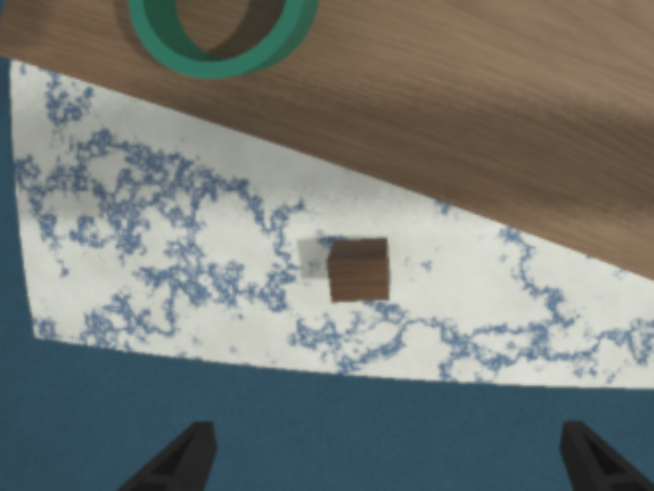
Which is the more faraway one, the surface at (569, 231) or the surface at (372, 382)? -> Of the surface at (569, 231) and the surface at (372, 382), the one with the larger depth is the surface at (372, 382).
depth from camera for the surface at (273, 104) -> The camera sees the surface at (273, 104) at a depth of 13.4 inches.
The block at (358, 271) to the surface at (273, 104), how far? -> The distance separating the block at (358, 271) and the surface at (273, 104) is roughly 4.2 inches.
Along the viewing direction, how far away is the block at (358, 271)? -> The depth of the block at (358, 271) is 12.8 inches.
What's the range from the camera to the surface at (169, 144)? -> The distance between the lens and the surface at (169, 144) is 14.0 inches.
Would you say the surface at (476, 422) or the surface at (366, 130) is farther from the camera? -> Comparing how far the surface at (476, 422) and the surface at (366, 130) are from the camera, the farther is the surface at (476, 422).
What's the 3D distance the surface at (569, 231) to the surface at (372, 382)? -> distance from the surface at (569, 231) to the surface at (372, 382) is roughly 39.9 inches
